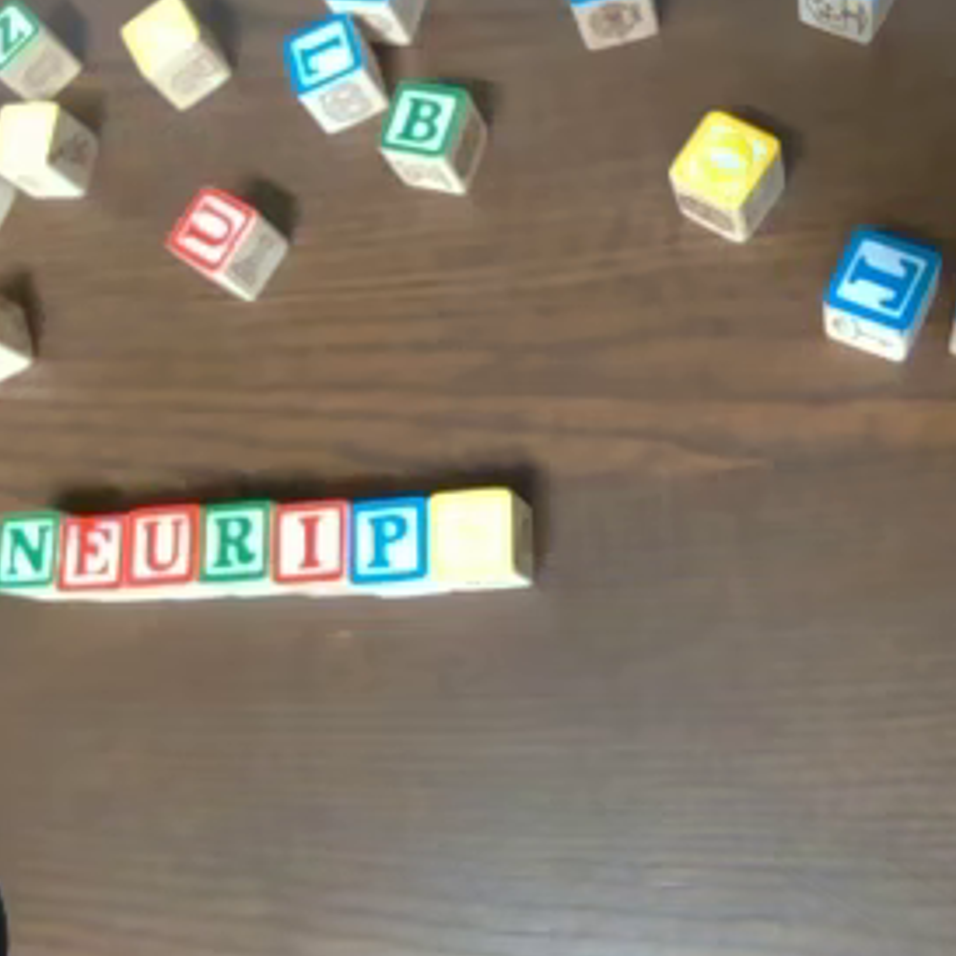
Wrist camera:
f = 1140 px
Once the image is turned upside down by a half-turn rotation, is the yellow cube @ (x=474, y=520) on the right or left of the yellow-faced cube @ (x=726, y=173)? right
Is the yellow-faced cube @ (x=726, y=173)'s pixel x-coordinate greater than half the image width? yes
